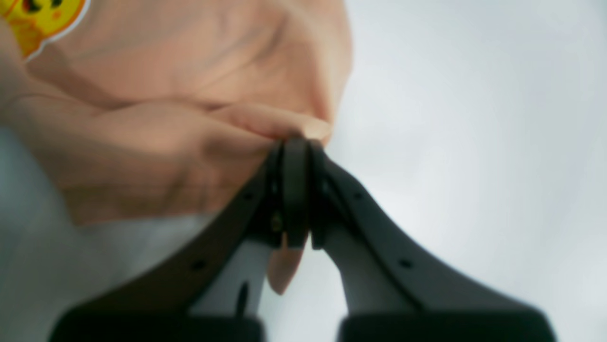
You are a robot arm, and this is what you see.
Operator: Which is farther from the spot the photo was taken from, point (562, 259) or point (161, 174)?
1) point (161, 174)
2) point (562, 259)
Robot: 2) point (562, 259)
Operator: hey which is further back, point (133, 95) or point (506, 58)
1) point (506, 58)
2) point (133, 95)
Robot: 1) point (506, 58)
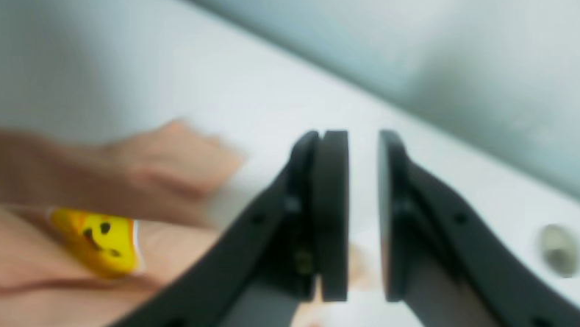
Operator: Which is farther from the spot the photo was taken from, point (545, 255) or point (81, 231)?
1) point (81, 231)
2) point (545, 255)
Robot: 2) point (545, 255)
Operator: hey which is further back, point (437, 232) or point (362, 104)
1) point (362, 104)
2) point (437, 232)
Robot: 1) point (362, 104)
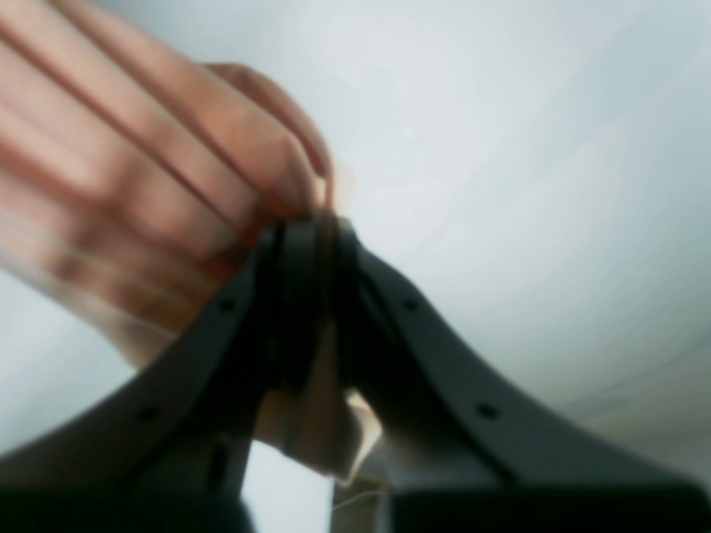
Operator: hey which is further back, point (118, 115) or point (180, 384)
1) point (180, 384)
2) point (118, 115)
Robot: 2) point (118, 115)
